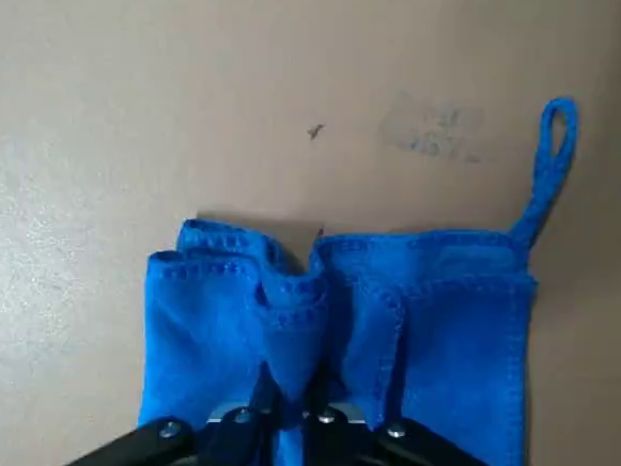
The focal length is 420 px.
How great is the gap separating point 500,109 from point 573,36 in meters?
0.031

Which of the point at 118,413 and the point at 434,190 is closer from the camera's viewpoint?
the point at 434,190

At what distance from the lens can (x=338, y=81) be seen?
135mm

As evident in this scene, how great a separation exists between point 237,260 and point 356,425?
63 mm

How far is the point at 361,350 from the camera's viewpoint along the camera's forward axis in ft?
0.469

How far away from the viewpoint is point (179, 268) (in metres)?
0.137

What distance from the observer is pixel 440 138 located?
140mm

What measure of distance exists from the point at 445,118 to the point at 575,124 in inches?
1.79

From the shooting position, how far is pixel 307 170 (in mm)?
142

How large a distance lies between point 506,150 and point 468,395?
0.092 meters

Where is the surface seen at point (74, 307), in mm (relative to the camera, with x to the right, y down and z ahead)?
(-87, 28, 154)

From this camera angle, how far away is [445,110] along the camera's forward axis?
0.450 feet

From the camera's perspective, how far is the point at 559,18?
130 millimetres

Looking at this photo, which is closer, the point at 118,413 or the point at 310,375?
the point at 310,375

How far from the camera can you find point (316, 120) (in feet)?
0.452

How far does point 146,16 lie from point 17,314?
0.116 meters

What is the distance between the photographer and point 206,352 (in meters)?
0.145

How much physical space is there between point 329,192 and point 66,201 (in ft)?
0.298

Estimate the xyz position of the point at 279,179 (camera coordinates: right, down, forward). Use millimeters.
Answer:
(-11, -18, 143)

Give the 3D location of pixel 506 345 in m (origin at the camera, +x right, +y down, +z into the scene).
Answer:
(0.073, 0.042, 0.152)
